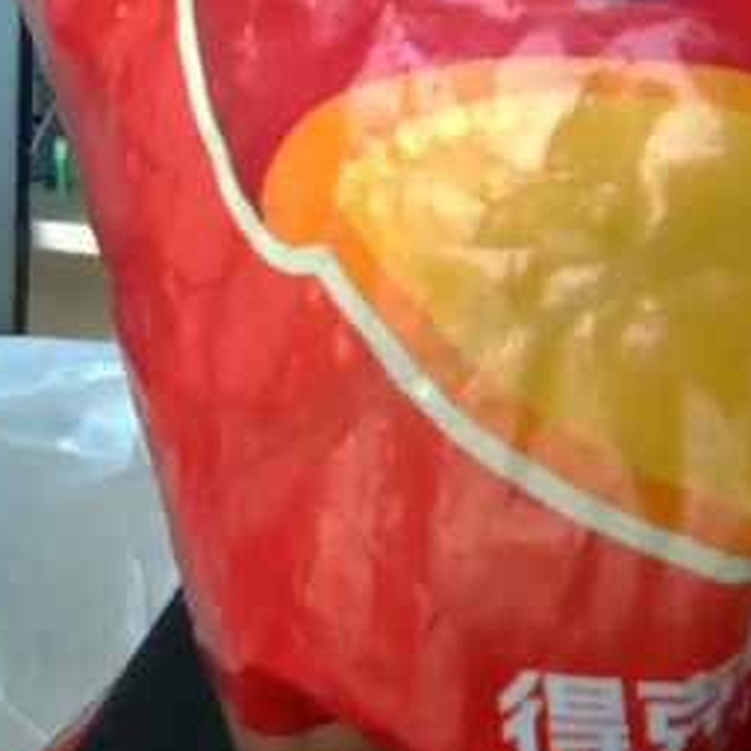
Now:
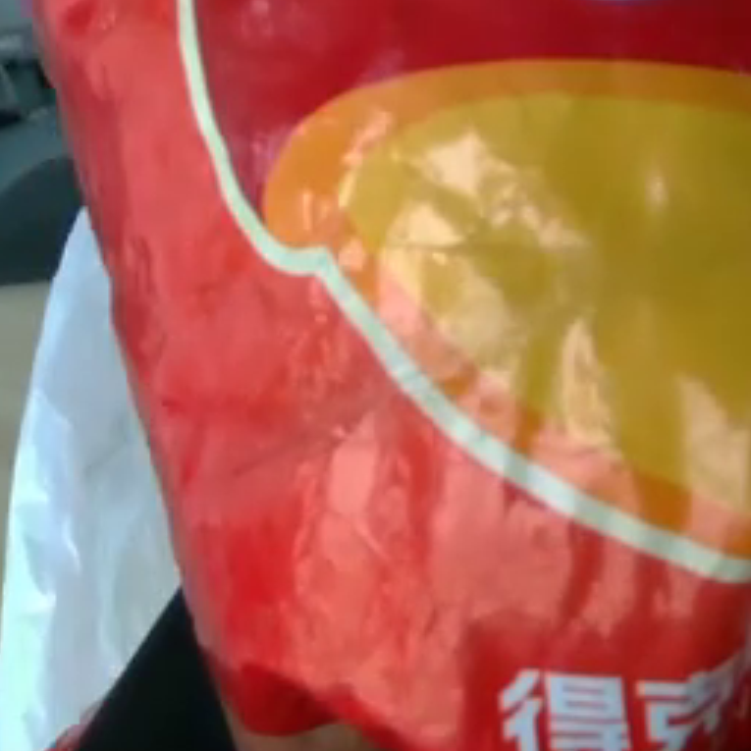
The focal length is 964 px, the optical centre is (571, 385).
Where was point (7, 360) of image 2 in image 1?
out of view
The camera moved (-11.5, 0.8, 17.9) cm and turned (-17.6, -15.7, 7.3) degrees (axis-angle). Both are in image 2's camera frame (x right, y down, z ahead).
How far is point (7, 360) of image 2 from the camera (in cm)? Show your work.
Match in image 1: out of view, so can't triangulate
Depth by eye: about 44.3 cm
